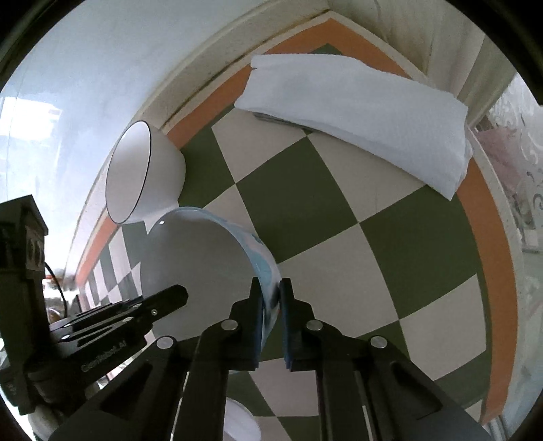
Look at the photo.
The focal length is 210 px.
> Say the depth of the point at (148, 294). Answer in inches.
6.3 inches
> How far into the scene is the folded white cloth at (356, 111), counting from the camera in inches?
4.9 inches
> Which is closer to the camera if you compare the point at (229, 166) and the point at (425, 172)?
The point at (425, 172)
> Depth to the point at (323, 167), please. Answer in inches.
6.0 inches
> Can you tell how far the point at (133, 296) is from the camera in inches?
10.5 inches
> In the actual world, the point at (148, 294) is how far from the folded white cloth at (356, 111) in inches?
8.9 inches
